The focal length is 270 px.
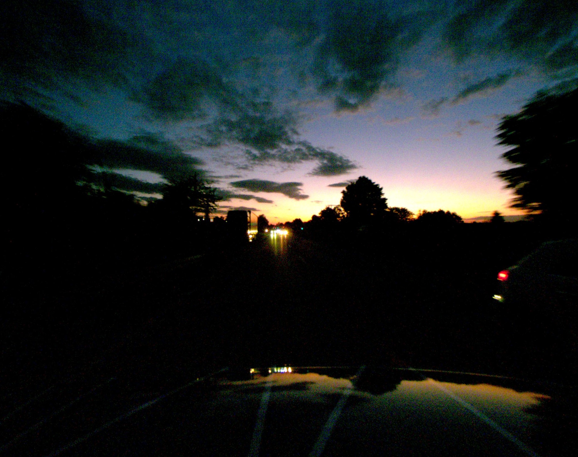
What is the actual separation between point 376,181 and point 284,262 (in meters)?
55.5

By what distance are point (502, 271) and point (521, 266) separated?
238mm

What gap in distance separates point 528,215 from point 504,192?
255cm

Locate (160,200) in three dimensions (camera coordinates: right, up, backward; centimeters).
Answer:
(-1890, 413, -3821)

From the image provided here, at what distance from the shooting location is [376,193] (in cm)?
6012

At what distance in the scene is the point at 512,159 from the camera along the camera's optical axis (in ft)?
71.5

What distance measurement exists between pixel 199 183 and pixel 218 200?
12.6 ft

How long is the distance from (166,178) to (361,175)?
4210 cm

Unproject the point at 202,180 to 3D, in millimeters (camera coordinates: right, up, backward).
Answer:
(-13766, 7521, -41431)

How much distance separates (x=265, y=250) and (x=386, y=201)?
50753mm

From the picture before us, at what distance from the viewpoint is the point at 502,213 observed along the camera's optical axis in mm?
35803

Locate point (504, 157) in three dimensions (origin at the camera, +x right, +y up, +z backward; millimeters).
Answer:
(16582, 5481, -21624)

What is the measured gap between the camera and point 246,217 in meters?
29.7

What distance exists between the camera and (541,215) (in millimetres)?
21994

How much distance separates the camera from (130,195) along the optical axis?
26370mm

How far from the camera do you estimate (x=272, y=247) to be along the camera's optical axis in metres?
23.7

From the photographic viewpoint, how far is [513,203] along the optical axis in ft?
73.8

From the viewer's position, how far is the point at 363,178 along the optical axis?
203 feet
